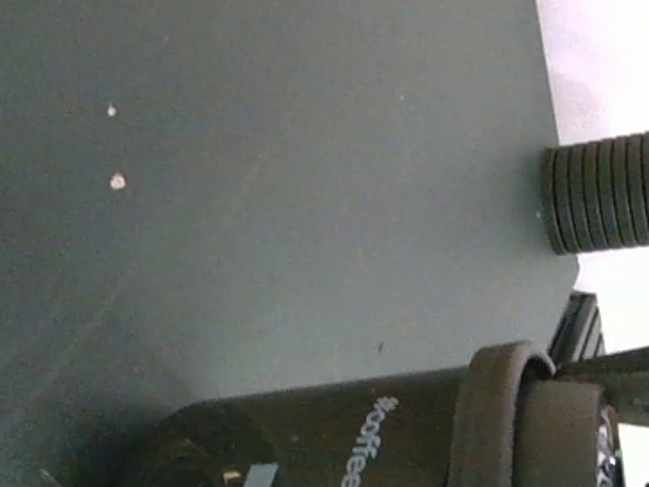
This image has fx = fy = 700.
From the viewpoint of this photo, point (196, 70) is 8.2 in away.
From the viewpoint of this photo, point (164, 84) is 7.7 in away.
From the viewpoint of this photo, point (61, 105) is 6.5 in away.
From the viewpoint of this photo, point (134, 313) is 6.9 in away.
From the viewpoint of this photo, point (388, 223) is 12.0 in away.
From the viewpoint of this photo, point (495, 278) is 16.6 in away.
